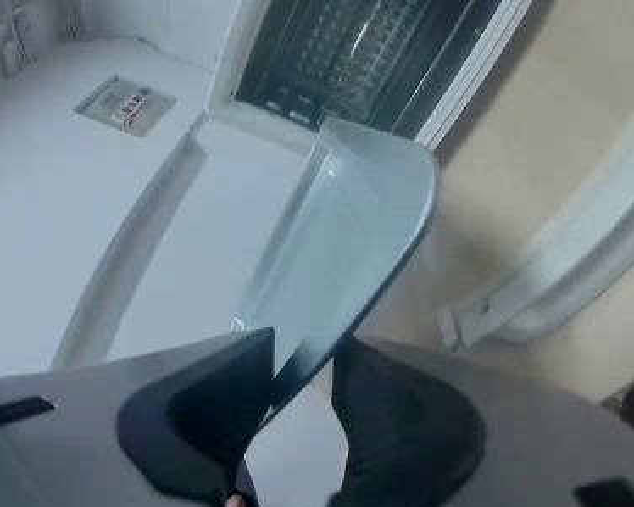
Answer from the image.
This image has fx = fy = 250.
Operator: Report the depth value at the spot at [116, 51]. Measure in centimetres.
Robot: 128.7
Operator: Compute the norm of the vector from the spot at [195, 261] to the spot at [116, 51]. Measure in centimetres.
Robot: 184.9
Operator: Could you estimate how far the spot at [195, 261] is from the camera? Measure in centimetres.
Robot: 126.9
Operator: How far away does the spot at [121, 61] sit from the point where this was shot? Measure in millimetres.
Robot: 1283
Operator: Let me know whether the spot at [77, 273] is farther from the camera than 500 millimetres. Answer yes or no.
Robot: Yes
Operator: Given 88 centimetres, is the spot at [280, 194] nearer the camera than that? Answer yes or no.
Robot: No
